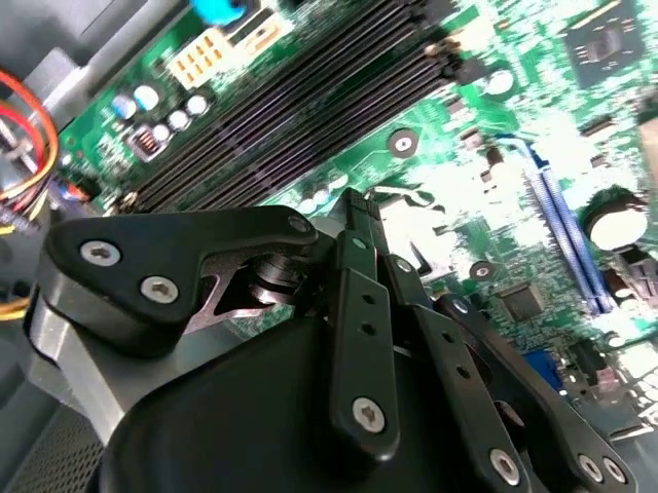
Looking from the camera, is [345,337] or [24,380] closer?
[345,337]

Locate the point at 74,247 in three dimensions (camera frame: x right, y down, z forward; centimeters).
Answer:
(-4.4, 0.0, 7.0)

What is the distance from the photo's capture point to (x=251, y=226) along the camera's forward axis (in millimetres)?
104

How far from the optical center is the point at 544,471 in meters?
0.08

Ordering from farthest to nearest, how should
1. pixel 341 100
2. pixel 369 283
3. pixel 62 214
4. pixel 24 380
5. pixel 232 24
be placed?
pixel 24 380 > pixel 62 214 > pixel 341 100 > pixel 232 24 > pixel 369 283

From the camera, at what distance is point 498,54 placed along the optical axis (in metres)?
0.14

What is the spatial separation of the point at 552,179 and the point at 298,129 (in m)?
0.10

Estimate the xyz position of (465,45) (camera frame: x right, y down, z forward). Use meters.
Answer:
(0.040, -0.058, 0.118)

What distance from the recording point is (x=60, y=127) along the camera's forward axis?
0.17m

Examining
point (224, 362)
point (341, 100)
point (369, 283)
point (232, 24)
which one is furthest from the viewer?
point (341, 100)

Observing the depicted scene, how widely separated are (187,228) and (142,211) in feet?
0.31

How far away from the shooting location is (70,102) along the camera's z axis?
0.16 meters

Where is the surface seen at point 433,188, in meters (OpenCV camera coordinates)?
(0.043, -0.023, 0.167)

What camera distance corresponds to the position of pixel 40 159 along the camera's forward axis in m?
0.14

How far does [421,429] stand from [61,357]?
0.214ft

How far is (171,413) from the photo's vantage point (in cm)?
5.7

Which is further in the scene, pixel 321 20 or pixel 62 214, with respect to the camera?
pixel 62 214

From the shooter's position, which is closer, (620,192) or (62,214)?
(620,192)

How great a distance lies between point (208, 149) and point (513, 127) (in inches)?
4.55

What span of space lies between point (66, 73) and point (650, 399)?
0.957 feet

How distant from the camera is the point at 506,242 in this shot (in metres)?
0.18

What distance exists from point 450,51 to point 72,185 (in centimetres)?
15.0

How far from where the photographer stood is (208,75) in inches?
5.33
